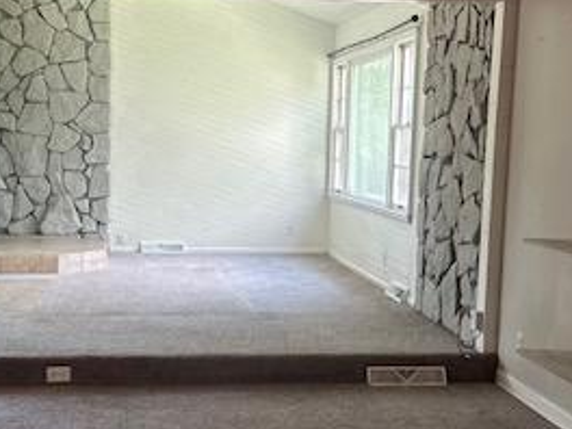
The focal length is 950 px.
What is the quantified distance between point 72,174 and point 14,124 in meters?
0.71

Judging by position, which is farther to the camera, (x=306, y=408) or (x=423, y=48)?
(x=423, y=48)

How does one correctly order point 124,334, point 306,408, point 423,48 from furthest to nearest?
point 423,48, point 124,334, point 306,408

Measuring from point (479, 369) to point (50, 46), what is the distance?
5.50 metres

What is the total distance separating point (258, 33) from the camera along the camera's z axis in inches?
375

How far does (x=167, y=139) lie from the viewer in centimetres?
945

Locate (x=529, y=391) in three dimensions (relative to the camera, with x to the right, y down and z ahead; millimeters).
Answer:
(1261, 917, 4947)

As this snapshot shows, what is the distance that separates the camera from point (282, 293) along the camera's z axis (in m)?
7.26

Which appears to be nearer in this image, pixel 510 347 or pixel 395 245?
pixel 510 347

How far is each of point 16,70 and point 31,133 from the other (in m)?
0.60

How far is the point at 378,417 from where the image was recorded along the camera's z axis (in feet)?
15.1

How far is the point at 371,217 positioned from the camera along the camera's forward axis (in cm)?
821

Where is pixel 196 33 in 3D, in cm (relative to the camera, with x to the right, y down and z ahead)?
(-89, -178, 943)

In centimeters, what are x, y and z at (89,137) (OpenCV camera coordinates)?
(-189, -74, 915)

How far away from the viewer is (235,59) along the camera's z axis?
9.52 metres

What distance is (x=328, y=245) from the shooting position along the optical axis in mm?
9714

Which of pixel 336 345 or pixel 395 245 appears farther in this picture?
pixel 395 245

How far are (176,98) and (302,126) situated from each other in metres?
1.30

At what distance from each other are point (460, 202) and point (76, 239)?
429 centimetres

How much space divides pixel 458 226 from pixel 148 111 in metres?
4.35

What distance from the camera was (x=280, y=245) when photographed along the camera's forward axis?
970 cm

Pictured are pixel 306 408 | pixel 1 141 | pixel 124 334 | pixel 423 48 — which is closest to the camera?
pixel 306 408

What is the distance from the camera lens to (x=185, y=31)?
942 centimetres
